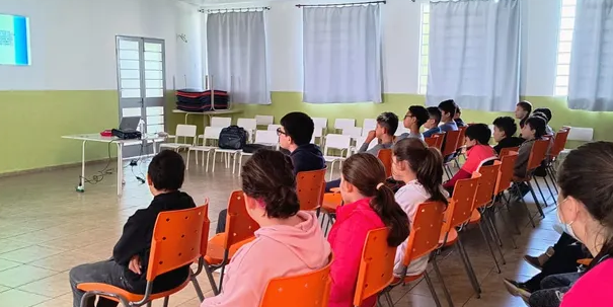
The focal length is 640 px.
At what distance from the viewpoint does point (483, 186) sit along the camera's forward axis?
14.3 feet

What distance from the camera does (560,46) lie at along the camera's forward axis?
9.67 metres

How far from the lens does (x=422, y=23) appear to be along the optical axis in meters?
10.6

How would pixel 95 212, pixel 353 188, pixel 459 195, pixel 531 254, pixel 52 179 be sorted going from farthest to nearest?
1. pixel 52 179
2. pixel 95 212
3. pixel 531 254
4. pixel 459 195
5. pixel 353 188

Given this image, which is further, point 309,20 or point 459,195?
point 309,20

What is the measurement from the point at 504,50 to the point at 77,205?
21.5 ft

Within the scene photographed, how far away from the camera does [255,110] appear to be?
12042mm

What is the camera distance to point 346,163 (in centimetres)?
293

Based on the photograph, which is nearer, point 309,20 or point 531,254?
point 531,254

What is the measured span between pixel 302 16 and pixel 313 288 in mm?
9807

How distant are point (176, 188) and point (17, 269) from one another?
7.32ft

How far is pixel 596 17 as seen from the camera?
9.21 meters

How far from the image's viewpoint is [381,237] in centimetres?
258

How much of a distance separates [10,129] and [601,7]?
8.45m

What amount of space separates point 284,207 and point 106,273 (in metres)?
1.33

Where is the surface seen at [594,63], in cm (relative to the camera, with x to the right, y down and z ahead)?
(413, -129, 925)

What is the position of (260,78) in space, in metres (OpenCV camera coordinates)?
(-0.83, -1.37, 11.75)

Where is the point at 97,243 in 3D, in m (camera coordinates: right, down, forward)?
(-1.74, 0.75, 5.29)

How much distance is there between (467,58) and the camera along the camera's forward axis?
33.0 feet

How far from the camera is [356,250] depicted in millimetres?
2656

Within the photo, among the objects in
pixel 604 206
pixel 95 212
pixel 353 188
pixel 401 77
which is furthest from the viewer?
pixel 401 77

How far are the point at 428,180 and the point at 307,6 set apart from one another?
822cm

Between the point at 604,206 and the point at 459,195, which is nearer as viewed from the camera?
the point at 604,206
